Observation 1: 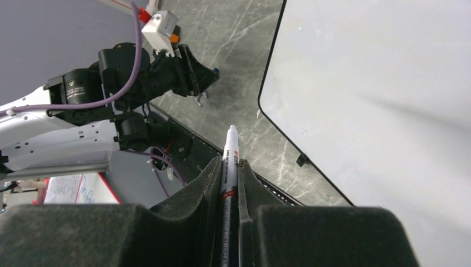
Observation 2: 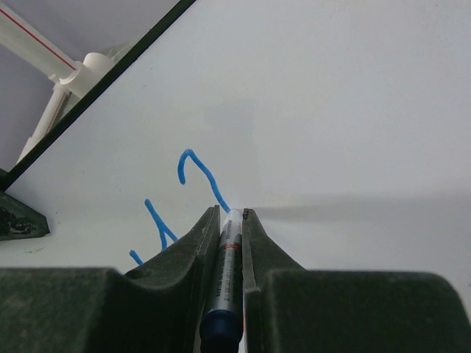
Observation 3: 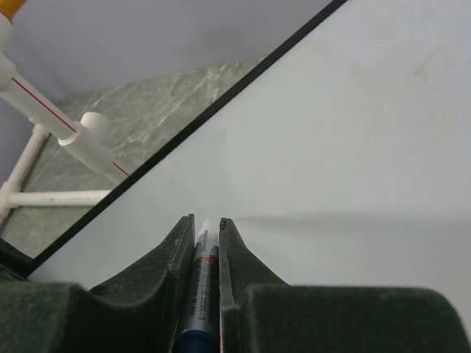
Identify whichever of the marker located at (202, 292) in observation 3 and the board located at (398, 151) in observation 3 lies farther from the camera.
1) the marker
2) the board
2
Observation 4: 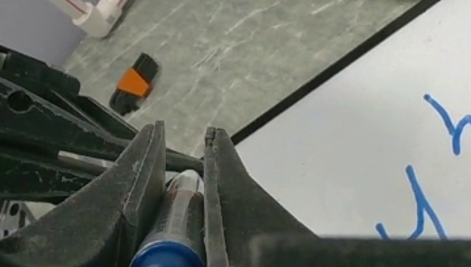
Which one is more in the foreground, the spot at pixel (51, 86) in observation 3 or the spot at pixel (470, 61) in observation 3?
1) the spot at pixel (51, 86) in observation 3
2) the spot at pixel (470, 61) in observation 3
2
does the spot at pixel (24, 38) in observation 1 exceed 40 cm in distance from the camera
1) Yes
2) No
1
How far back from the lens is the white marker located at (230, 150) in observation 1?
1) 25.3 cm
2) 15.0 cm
2
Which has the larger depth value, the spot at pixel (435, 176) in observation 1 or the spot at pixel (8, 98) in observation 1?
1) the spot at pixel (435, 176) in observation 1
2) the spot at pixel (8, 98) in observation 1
2
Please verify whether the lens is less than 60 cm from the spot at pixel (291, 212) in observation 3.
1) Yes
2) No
1
